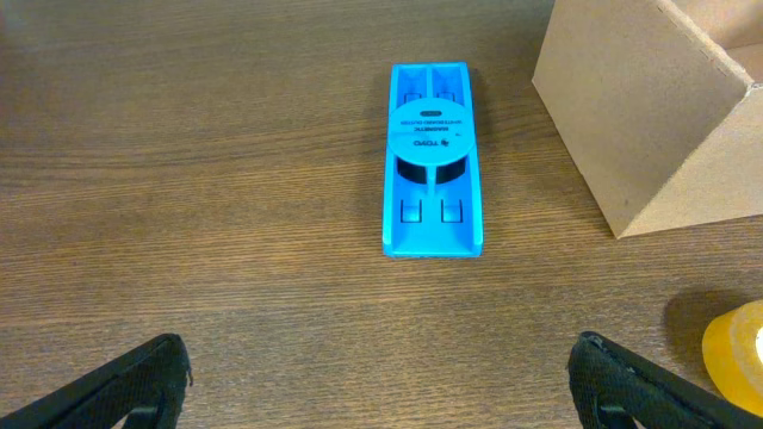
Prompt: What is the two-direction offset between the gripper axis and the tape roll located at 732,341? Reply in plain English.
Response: To center the tape roll located at 732,341 on the tool axis, the gripper moves 14.8 cm right and 4.7 cm down.

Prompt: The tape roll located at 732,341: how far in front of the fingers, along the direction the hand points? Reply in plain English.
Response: The fingertips would come level with the tape roll located at 732,341 after a forward move of 5.2 cm.

